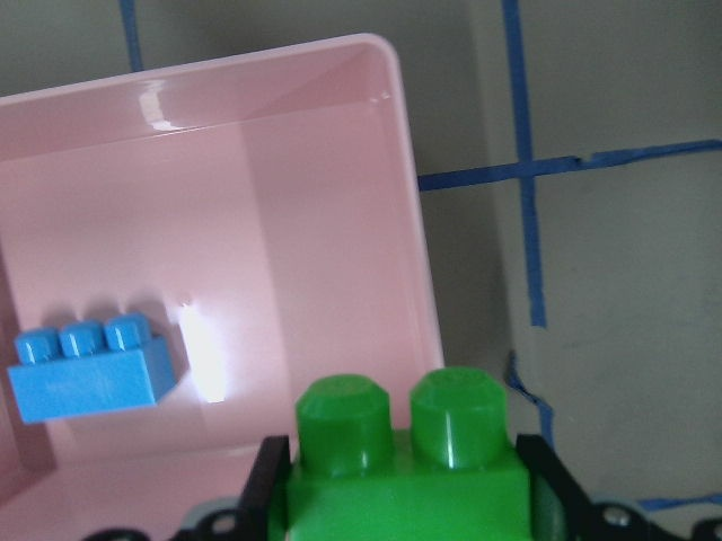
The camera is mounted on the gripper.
Prompt: Pixel (502, 333) and pixel (264, 504): which one is nearer to the camera?
Response: pixel (264, 504)

